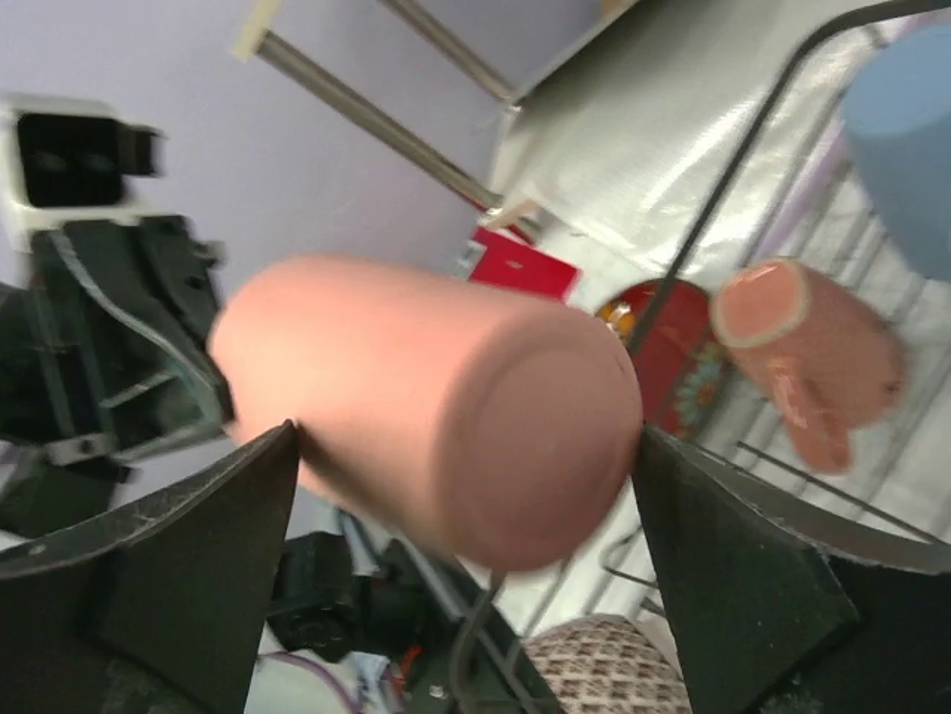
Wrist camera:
[request] Report the depth value at the tall salmon-pink ceramic tumbler near (467,415). Report lengths in centimetres. Tell me briefly.
[reply] 11.1 cm, roughly.
[request] Report the depth value at the pink mug near (820,353). Report lengths in centimetres. Tell me briefly.
[reply] 25.1 cm, roughly.
[request] what sideways move puts the gripper in line with the pink mug near (820,353), in centimetres? Tell me briefly.
[reply] 15.5 cm right, approximately.
